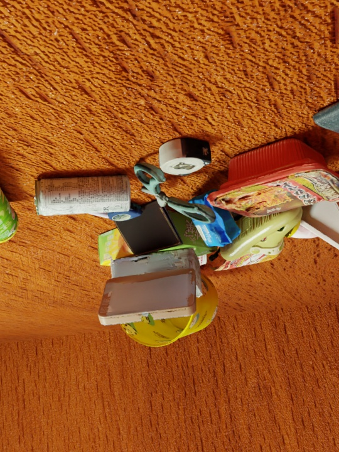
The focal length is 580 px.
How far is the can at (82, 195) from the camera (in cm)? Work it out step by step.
Edges: (35, 197), (130, 193)
True span ~ 15.0 cm
Span in the image = sqrt((130 - 35)**2 + (197 - 193)**2) = 95 px
Depth = focal length * true span / span in the image = 580 * 15.0 / 95 = 91.6 cm
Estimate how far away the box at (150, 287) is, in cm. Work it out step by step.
Edges: (101, 297), (202, 285)
True span ~ 20.0 cm
Span in the image = sqrt((202 - 101)**2 + (297 - 285)**2) = 102 px
Depth = focal length * true span / span in the image = 580 * 20.0 / 102 = 113.7 cm
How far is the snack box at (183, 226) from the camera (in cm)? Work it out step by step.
Edges: (97, 250), (216, 248)
True span ~ 25.0 cm
Span in the image = sqrt((216 - 97)**2 + (250 - 248)**2) = 119 px
Depth = focal length * true span / span in the image = 580 * 25.0 / 119 = 121.8 cm
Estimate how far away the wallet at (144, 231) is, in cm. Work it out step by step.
Edges: (126, 243), (170, 220)
True span ~ 9.5 cm
Span in the image = sqrt((170 - 126)**2 + (243 - 220)**2) = 50 px
Depth = focal length * true span / span in the image = 580 * 9.5 / 50 = 110.2 cm
